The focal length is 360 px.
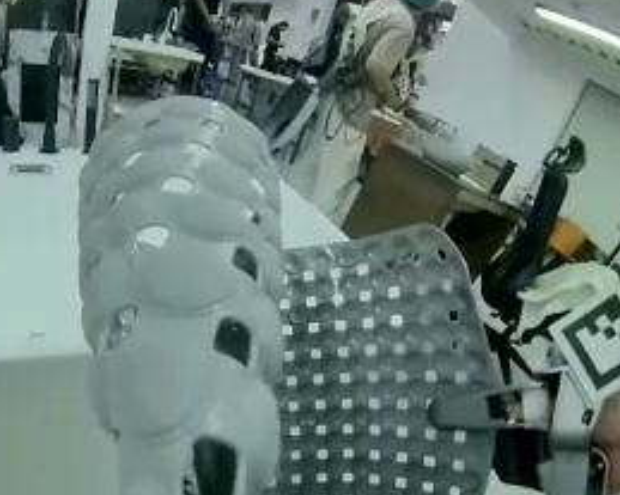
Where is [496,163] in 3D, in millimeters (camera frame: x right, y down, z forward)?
(868, -404, 1738)

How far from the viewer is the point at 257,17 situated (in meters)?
4.211

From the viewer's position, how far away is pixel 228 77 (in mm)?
3839

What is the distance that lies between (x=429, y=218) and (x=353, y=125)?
1.866ft

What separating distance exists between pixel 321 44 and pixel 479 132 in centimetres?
396.7

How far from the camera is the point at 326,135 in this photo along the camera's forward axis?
1.917 metres

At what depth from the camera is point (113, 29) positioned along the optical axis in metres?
2.619

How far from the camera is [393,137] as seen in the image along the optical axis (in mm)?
1727

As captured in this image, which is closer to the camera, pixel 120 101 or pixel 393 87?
pixel 393 87

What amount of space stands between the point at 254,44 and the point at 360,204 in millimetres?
3292

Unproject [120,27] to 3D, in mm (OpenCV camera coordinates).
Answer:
(-1415, -1937, 2661)

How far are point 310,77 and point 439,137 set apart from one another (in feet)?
2.532

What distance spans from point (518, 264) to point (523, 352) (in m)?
0.599

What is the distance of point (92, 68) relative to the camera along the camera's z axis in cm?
247.0

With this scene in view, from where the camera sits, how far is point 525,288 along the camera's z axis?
1.657m

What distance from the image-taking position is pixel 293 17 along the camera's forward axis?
4231mm

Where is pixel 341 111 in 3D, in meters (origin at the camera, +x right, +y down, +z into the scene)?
(0.166, -0.666, 1.848)

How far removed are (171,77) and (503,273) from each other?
298.9 cm

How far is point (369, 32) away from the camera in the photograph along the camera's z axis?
1.740 m
